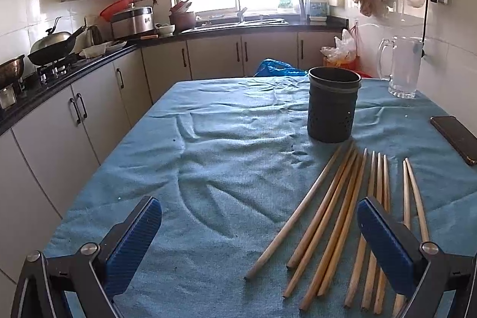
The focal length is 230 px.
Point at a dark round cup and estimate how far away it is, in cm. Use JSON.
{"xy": [334, 87], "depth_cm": 30.6}
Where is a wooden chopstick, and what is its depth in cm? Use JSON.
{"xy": [353, 154], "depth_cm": 31.9}
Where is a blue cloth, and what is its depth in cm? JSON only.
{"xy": [228, 159], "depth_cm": 32.4}
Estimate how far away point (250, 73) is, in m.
1.530
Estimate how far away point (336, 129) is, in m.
0.339
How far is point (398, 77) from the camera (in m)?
0.508
